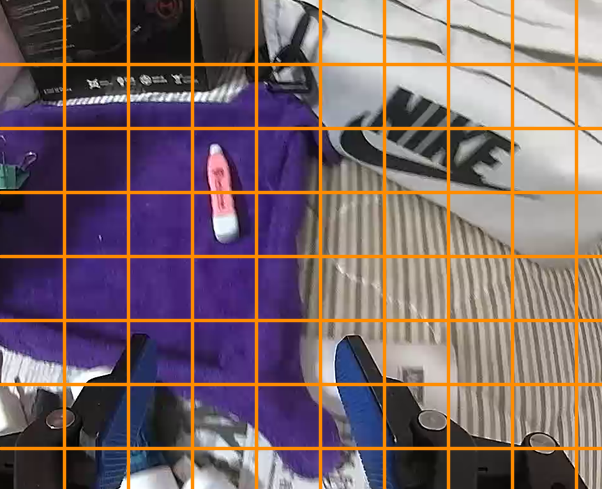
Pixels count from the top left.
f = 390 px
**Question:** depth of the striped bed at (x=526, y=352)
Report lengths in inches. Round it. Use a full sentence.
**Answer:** In camera coordinates, the striped bed at (x=526, y=352) has a depth of 9 in.

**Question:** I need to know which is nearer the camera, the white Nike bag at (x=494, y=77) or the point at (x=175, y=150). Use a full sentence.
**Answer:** Comparing the white Nike bag at (x=494, y=77) and the point at (x=175, y=150), the smaller distance from the camera belongs to the white Nike bag at (x=494, y=77).

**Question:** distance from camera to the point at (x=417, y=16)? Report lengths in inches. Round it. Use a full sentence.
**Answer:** Seen from the camera, the point at (x=417, y=16) lies at a depth of 8 in.

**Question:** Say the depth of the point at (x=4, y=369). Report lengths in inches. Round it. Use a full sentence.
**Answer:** The point at (x=4, y=369) appears at a camera distance of 8 in.

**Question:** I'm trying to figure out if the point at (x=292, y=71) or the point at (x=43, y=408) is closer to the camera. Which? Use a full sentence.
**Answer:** Of the point at (x=292, y=71) and the point at (x=43, y=408), nearest the camera position is the point at (x=43, y=408).

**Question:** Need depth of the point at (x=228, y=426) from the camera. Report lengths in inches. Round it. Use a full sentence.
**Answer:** The image puts the point at (x=228, y=426) at a depth of 8 in.

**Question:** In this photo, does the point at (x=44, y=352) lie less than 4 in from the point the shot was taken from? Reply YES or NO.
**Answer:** NO.

